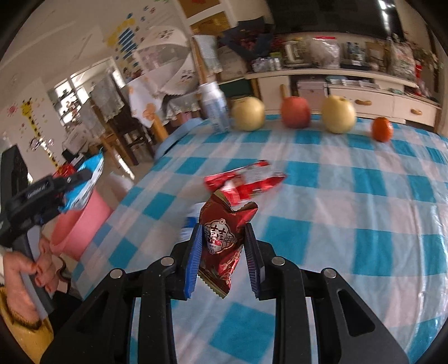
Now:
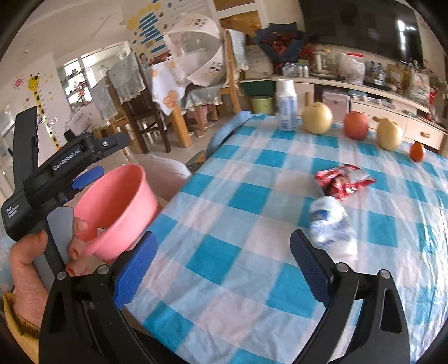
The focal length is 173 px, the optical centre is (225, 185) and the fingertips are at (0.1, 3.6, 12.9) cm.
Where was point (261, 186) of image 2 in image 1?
[169, 194]
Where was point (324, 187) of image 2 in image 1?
[211, 191]
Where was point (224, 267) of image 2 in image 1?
[125, 262]
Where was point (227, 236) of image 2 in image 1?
[133, 238]
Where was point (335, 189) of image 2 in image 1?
[225, 192]
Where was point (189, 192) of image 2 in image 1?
[124, 203]
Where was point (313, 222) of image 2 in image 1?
[183, 228]
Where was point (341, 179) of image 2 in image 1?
[234, 180]
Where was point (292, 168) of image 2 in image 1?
[203, 174]
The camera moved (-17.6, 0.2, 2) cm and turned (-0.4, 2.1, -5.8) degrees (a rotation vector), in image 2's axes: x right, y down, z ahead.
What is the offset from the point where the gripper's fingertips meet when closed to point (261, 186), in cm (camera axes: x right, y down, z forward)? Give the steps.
In image 1: (169, 194)
Lens distortion: small
Without the rotation = (169, 194) rotated by (0.4, -2.1, 5.8) degrees = (161, 187)
Disparity in x = 161 - 261 = -100 px
Pixels from centre = 161 - 225 = -64 px
Depth = (focal length · move right - pixels from centre · move ahead) / disparity = (173 · (-17.6) - (-64) · 2) / (-100) = (-3044.8 - (-128)) / (-100) = -2916.8 / (-100) = 29.2 cm
Right of the camera = (x - centre x) · depth / focal length = (261 - 225) · 29.2 / 173 = 6.1 cm
Down from the camera = (y - centre y) · depth / focal length = (186 - 185) · 29.2 / 173 = 0.2 cm
Offset = (right, down, depth) - fingertips = (6.1, 0.2, 29.2) - (0.1, 3.6, 12.9) = (6.0, -3.4, 16.3) cm
Between the fingers? no
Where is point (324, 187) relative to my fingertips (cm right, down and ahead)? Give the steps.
In image 1: (211, 191)
Lens distortion: too large to triangulate
Depth by eye ≈ 22.9 cm
Right of the camera ≈ 15.0 cm
Down from the camera ≈ 0.2 cm
Offset = (right, down, depth) - fingertips = (15.0, 0.2, 22.9) - (0.1, 3.6, 12.9) = (14.9, -3.4, 10.0) cm
Between the fingers? no
